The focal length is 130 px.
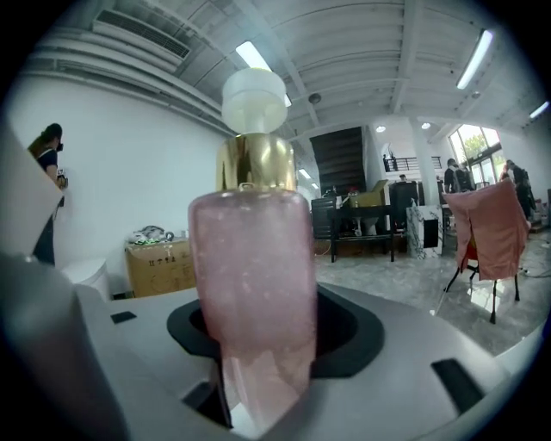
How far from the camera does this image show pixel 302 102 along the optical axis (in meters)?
1.973

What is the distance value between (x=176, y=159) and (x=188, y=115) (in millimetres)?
914

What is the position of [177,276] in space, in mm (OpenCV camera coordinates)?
(-723, 426, 775)

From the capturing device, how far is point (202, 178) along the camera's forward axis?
190.7 cm

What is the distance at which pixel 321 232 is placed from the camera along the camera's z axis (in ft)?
8.656

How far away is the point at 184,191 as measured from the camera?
64.25 inches

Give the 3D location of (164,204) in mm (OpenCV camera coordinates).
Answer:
(-1449, -187, 1370)

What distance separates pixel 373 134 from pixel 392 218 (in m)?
1.910

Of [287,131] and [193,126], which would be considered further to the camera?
[287,131]

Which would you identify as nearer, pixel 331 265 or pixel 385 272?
pixel 385 272

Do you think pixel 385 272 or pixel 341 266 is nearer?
pixel 385 272

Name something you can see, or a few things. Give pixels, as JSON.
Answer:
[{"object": "pink bottle", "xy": [251, 276]}]

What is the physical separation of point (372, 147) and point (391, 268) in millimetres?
2548

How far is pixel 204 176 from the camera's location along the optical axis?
76.38 inches

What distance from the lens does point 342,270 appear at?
1.640 meters

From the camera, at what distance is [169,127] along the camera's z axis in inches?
53.18

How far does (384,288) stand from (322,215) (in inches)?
70.65

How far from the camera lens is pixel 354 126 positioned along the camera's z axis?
2257 millimetres
